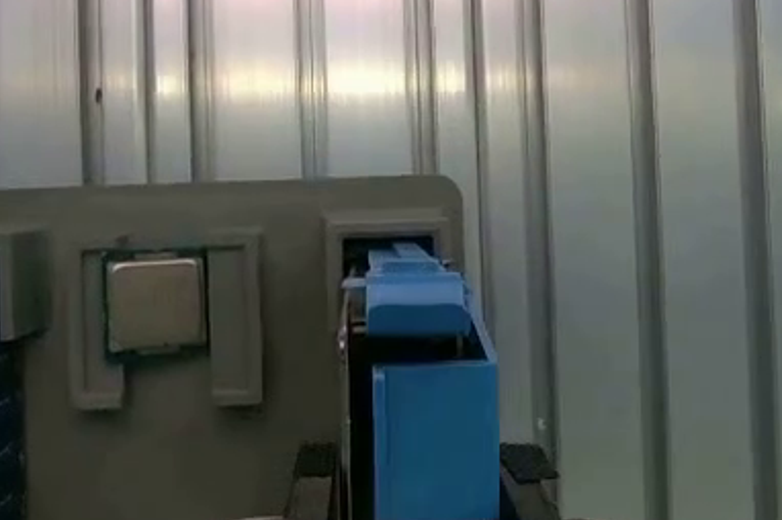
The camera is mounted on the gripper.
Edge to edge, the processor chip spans 3.2 cm.
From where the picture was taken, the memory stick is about 26.6 cm away.
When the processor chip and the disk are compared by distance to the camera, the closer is the disk.
